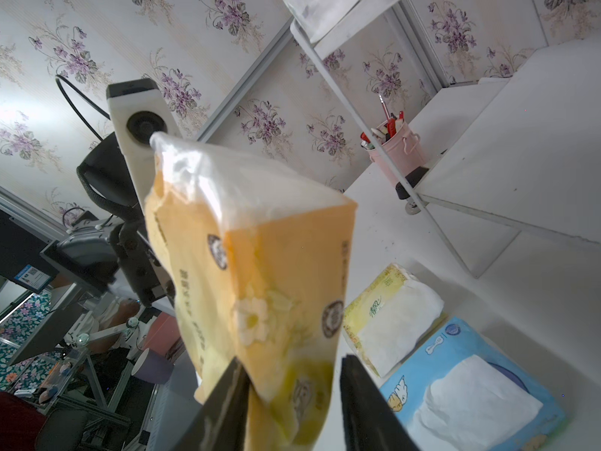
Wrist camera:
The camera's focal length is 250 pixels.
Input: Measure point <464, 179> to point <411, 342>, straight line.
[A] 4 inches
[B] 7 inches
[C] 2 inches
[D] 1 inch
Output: B
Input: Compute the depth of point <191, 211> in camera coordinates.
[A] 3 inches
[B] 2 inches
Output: A
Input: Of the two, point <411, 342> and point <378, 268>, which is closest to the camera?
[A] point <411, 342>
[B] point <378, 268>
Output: A
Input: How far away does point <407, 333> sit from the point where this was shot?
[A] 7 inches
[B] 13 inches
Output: B
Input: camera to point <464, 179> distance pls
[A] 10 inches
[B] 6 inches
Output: A
